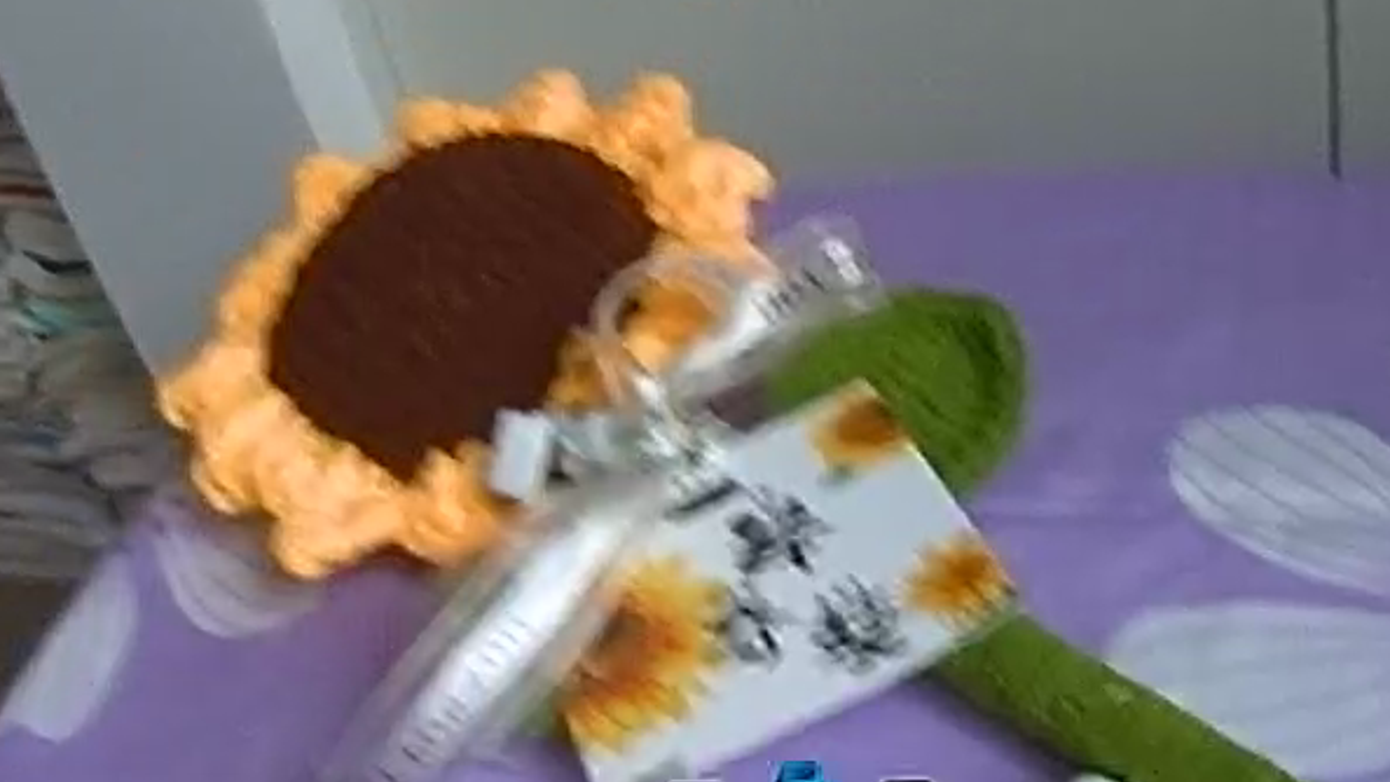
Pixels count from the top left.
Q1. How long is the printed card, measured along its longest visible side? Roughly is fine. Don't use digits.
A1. Eleven centimetres.

